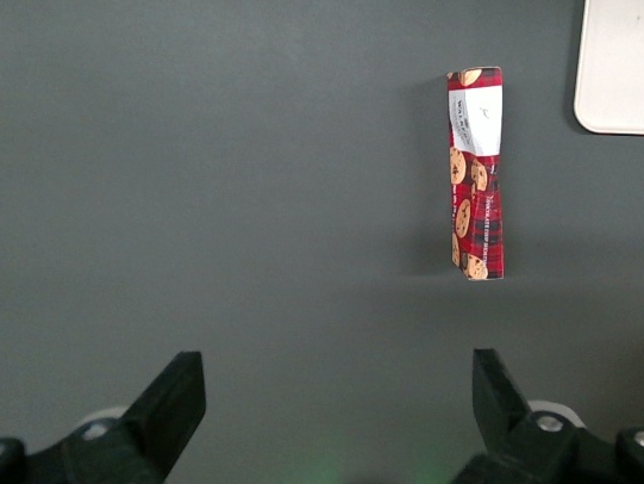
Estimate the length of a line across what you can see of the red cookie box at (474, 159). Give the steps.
Real span: about 23.1 cm
Edge pixels: (474, 68), (476, 279)
Span in the image = sqrt((476 - 474)^2 + (279 - 68)^2) = 211 px
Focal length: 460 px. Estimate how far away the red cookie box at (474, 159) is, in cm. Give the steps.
Distance = focal length * real span / span in the image = 460 * 23.1 / 211 = 50.4 cm
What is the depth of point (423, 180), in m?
0.59
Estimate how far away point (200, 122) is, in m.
0.58
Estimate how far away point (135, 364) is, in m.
0.65
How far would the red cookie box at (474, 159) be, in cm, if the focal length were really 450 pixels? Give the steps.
Distance = focal length * real span / span in the image = 450 * 23.1 / 211 = 49.3 cm
